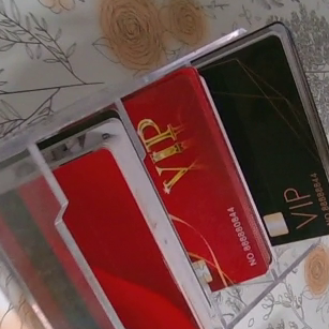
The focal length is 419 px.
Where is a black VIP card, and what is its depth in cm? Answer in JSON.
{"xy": [269, 139], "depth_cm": 16.6}
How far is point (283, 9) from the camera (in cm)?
30.4
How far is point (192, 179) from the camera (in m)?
0.158
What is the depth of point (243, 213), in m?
0.162
